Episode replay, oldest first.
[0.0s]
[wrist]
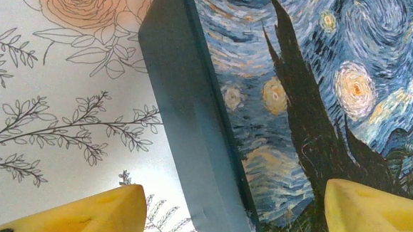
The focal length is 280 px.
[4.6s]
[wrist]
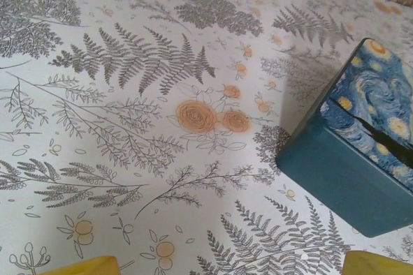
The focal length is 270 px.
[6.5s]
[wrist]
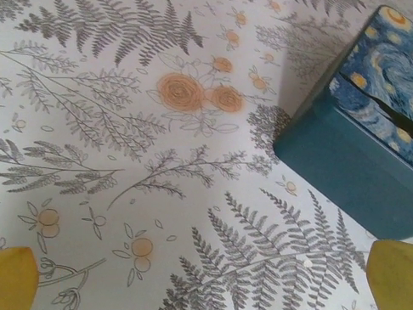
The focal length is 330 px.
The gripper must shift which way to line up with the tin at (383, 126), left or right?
right

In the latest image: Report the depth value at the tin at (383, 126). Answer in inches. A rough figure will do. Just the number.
8

